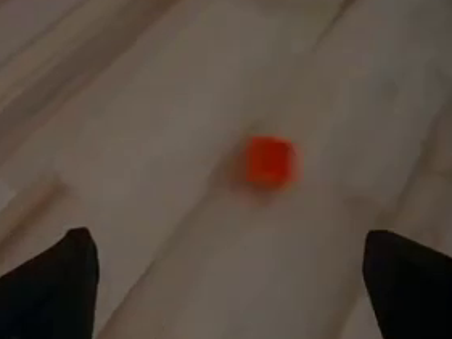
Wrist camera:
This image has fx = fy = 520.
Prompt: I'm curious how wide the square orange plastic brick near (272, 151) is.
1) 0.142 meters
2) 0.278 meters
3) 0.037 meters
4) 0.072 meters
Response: 3)

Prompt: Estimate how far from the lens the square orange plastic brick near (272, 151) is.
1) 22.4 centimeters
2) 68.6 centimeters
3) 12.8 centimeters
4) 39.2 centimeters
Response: 4)

